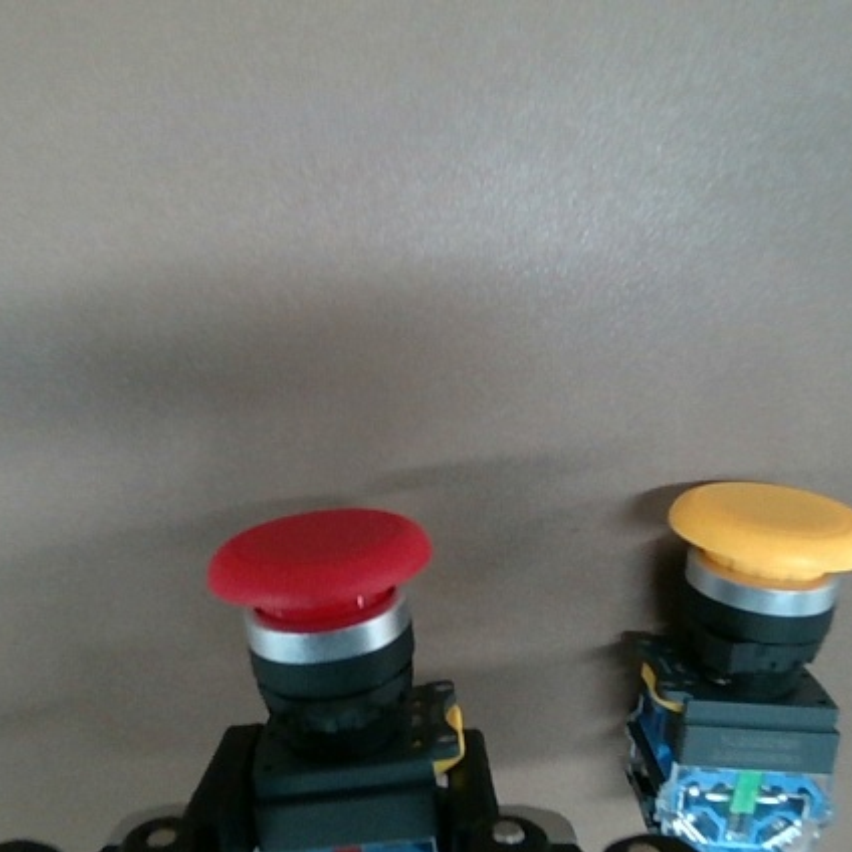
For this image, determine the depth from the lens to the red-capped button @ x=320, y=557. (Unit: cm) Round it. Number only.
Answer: 13
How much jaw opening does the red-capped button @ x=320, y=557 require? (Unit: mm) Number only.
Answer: 37
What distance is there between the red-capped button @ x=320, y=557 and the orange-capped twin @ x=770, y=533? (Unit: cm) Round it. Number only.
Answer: 9
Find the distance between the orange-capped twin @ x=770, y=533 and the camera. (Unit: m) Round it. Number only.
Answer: 0.15
